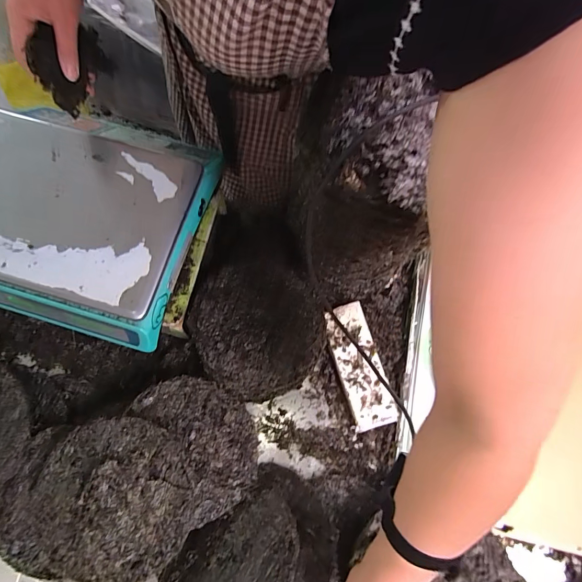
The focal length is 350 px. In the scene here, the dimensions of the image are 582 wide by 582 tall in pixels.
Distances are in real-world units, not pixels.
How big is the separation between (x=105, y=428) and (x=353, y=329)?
1.314ft

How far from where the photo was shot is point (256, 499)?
44.9 centimetres

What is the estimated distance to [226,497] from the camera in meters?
0.45

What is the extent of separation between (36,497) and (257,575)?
0.953 ft

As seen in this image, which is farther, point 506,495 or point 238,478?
point 238,478

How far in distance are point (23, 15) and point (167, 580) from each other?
69.5cm

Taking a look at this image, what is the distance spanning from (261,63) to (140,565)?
543mm

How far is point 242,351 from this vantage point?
0.48 meters

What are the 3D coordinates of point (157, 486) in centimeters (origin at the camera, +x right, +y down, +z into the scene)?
(-16.8, 24.7, 40.4)

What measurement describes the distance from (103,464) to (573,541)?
67.9 centimetres

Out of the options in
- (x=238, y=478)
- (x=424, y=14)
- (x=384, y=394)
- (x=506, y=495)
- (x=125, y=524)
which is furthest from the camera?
(x=384, y=394)

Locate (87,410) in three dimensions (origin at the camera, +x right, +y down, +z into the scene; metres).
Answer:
(-0.310, 0.184, 0.492)

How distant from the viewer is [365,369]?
22.50 inches

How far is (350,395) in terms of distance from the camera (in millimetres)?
557

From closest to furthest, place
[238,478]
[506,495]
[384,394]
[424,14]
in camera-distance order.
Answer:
[424,14], [506,495], [238,478], [384,394]

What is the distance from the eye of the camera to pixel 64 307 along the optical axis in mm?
431

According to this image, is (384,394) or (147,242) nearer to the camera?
(147,242)

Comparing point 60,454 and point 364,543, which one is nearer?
point 60,454

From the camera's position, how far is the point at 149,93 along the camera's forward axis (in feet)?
4.19

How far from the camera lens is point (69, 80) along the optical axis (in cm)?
43.9

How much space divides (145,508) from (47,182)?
435 mm

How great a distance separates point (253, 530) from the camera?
42.6 cm

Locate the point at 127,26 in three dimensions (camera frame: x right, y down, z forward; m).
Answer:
(-0.492, -0.775, 1.089)
